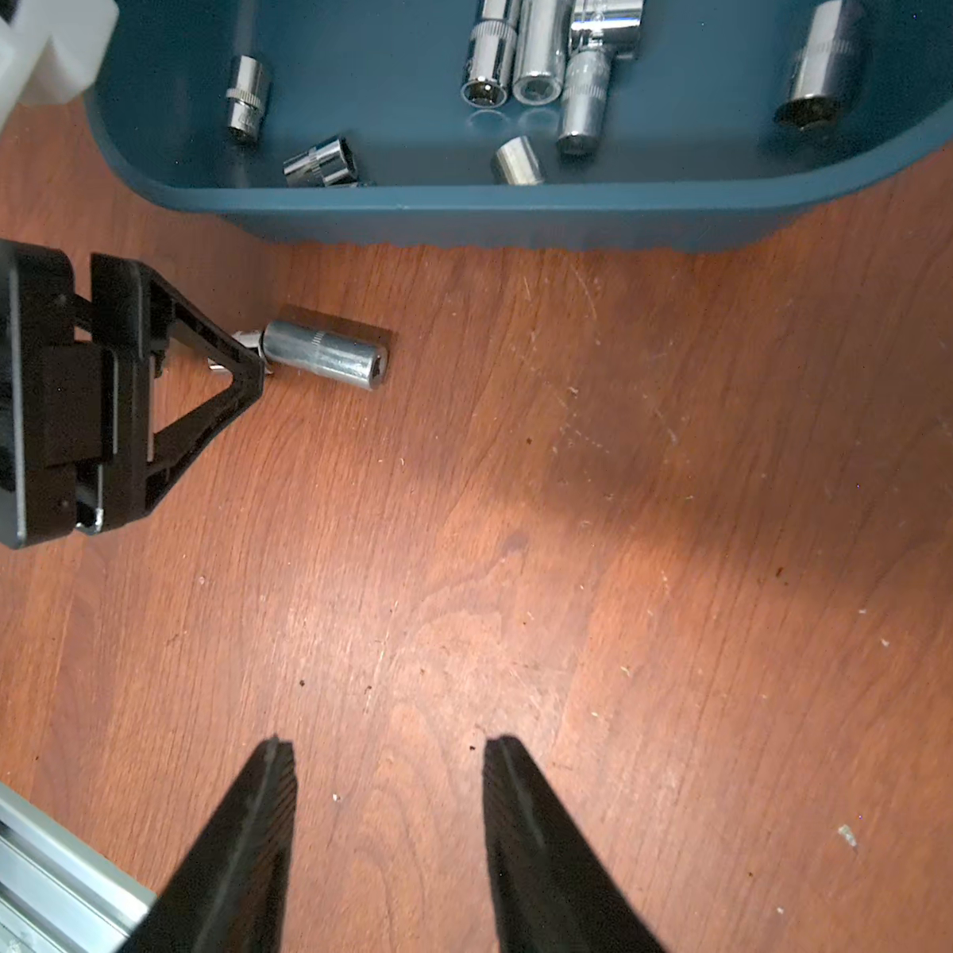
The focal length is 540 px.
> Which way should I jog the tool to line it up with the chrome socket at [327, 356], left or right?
left
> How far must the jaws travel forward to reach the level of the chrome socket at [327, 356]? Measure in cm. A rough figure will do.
14 centimetres
